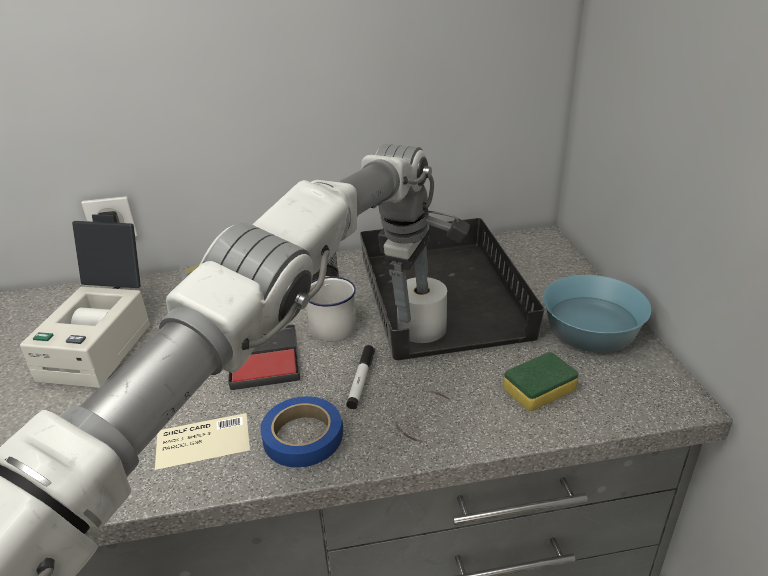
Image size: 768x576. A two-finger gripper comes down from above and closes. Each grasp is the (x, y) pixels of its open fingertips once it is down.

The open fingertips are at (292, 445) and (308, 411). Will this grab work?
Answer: No

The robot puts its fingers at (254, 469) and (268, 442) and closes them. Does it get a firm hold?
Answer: No

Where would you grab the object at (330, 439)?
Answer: [[320, 431], [349, 425]]

